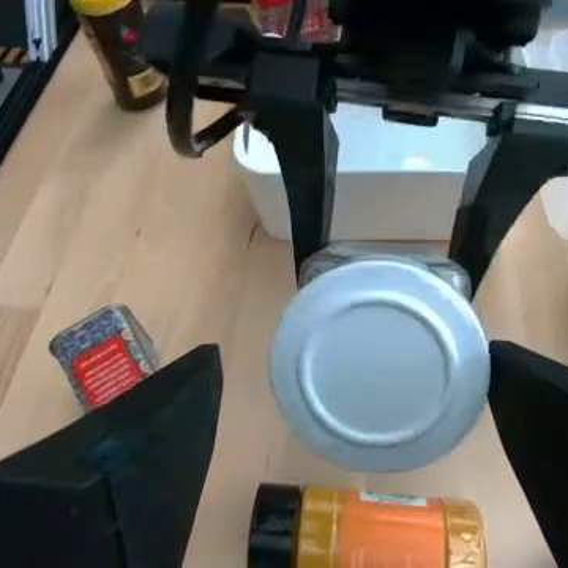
**Towing the orange jar and the silver cap at pixel column 379, row 366 away from the lens together, is the orange jar the trailing one?**
no

**When painting this scene from back to front, would the silver cap at pixel column 379, row 366 be painted before the orange jar?**
no

**Dragging the orange jar to the right in the image: away from the centre or toward the centre?**
away from the centre

**If you read the image row by row starting at the bottom edge, which of the silver cap at pixel column 379, row 366 or the orange jar comes up first?**
the orange jar

